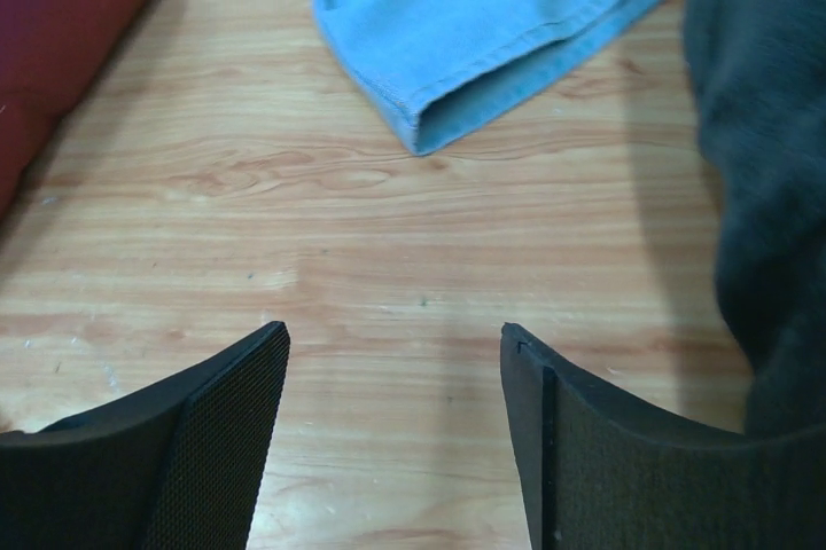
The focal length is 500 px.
please estimate depth for the burgundy paper near (x=21, y=50)
Answer:
Around 30.1 cm.
Lateral shift needed to align the end effector with the burgundy paper near (x=21, y=50)?
Answer:
23.6 cm to the left or so.
